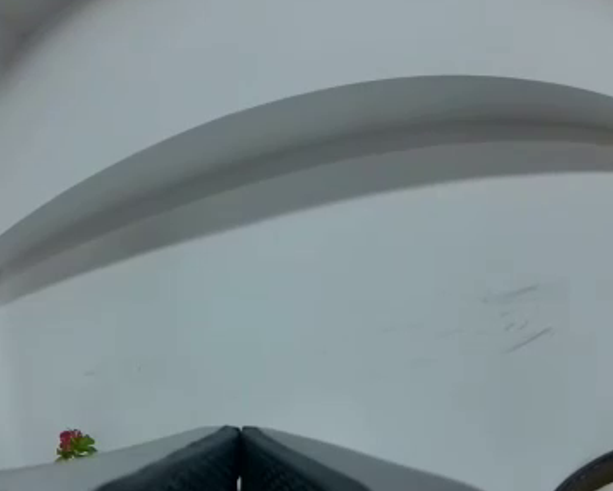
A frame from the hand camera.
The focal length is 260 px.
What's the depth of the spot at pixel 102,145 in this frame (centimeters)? It's roughly 47.9 centimeters from the lens.
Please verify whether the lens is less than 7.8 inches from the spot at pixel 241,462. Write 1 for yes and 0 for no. 1
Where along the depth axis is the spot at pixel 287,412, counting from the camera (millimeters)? About 462 millimeters from the camera.
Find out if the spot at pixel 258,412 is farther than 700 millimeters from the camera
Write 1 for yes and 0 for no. 0
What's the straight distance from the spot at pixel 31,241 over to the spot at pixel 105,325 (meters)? Somewhere around 0.426 meters.
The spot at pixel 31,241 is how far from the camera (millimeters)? 545 millimeters, roughly.
